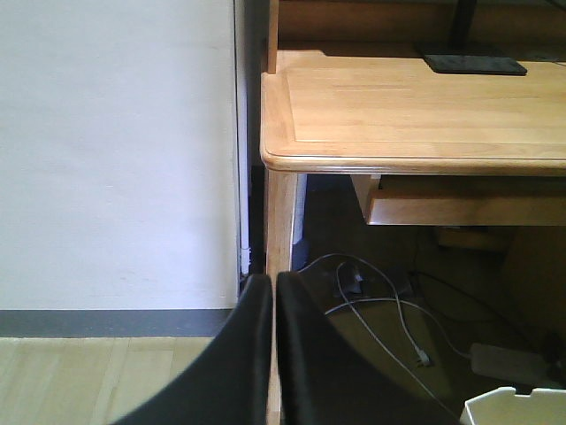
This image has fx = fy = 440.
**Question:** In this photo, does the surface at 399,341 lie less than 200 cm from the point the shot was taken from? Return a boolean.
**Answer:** true

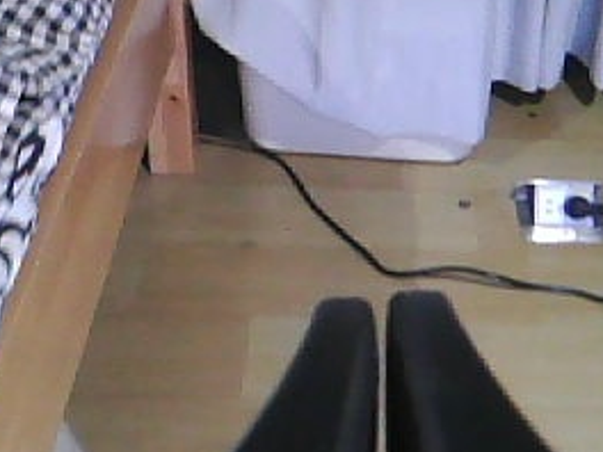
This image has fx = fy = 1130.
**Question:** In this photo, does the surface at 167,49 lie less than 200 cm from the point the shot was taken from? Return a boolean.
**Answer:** true

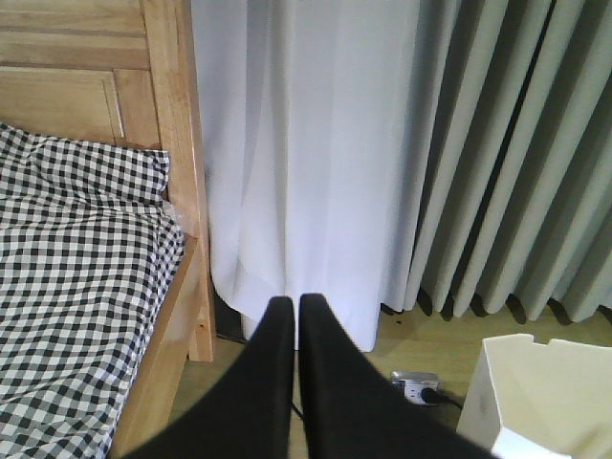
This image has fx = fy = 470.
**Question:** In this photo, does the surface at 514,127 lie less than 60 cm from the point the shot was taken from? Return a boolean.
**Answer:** false

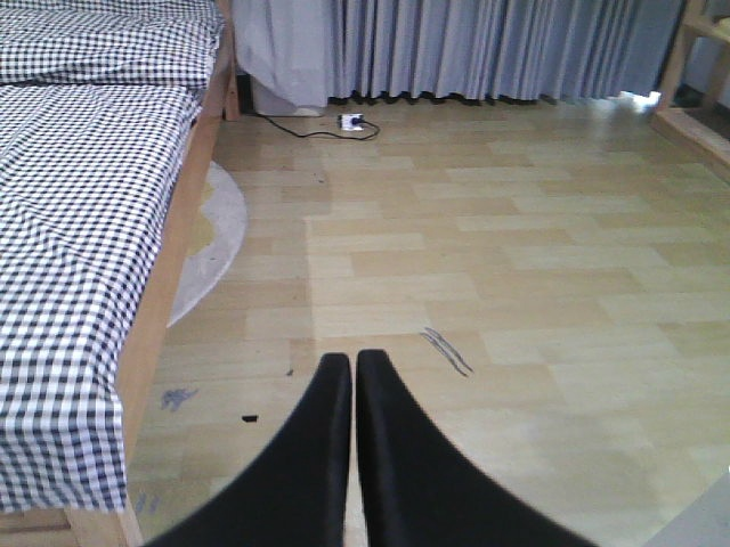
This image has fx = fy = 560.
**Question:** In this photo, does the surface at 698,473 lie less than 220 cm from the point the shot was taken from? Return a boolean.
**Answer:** true

